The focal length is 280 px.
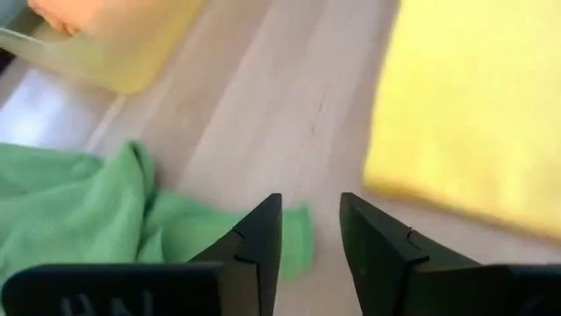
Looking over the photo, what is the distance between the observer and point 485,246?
0.479ft

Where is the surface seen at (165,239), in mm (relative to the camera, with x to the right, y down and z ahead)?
(-65, 43, 156)

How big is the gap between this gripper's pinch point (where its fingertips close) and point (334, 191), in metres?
0.064

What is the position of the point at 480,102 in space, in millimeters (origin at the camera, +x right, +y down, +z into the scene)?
(122, -36, 173)

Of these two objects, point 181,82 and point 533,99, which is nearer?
point 533,99

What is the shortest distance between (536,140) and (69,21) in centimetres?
35.2

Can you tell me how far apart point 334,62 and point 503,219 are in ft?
0.460

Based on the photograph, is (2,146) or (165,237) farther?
(2,146)

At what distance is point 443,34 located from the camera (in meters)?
0.195

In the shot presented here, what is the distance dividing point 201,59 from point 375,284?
0.214m

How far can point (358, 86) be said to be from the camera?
194 mm

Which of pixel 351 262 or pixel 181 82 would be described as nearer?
pixel 351 262

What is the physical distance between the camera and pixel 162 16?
9.31 inches

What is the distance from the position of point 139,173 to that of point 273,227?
0.117 m

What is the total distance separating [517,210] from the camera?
0.485ft

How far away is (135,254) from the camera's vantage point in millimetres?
153

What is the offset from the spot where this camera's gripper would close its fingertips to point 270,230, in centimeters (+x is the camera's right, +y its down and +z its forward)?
(-1.4, 0.0, -3.1)

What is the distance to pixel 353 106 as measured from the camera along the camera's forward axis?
0.189 meters

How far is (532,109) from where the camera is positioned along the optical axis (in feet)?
0.544

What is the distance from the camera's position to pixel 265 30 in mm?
228

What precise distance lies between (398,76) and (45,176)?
10.02 inches

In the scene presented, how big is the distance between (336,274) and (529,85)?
0.536ft

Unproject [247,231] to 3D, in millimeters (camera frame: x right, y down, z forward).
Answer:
(-9, 18, 74)

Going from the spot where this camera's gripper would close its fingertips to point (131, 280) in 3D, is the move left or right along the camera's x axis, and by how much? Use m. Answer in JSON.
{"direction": "left", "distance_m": 0.029}

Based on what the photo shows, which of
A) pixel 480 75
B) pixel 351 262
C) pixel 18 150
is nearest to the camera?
pixel 351 262

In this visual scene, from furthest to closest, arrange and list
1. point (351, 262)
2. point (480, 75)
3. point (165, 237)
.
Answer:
point (480, 75) → point (165, 237) → point (351, 262)

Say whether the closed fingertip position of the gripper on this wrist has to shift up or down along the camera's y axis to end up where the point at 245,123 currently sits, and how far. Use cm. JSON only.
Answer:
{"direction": "up", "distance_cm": 4.5}
